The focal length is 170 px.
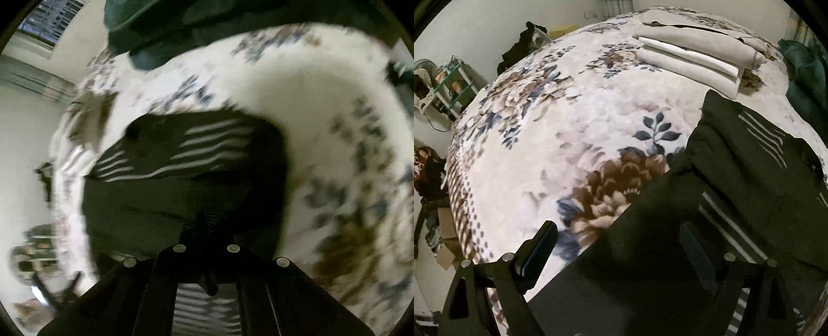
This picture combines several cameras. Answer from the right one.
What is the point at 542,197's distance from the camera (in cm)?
21.4

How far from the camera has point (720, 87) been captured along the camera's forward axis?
292mm

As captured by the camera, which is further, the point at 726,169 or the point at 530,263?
the point at 726,169

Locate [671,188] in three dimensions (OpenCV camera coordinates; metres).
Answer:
(0.061, 0.025, 0.195)

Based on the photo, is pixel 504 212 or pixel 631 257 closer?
pixel 631 257

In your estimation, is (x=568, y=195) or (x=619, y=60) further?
(x=619, y=60)

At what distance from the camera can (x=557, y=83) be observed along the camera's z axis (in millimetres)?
343

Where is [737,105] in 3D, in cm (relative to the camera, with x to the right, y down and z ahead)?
(22.7, -12.2, 24.7)

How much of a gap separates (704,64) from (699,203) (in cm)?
30.1

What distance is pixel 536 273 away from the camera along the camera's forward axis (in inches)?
2.79

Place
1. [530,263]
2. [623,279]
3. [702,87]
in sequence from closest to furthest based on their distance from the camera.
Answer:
1. [530,263]
2. [623,279]
3. [702,87]

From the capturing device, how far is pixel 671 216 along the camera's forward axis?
0.176 m

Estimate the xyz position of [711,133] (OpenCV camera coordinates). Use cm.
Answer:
(13.4, -5.2, 21.6)

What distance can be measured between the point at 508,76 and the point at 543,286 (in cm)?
67.5

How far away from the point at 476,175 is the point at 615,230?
0.983 feet

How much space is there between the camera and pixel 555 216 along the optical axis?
20.1cm

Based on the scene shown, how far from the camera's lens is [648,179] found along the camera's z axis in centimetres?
21.6

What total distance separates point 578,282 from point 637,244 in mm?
80

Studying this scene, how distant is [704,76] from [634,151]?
0.254 metres

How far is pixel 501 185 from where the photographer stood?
0.226 metres

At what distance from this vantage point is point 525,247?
0.075 m

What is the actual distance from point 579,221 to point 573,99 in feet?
0.788

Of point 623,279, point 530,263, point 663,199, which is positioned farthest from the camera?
point 663,199
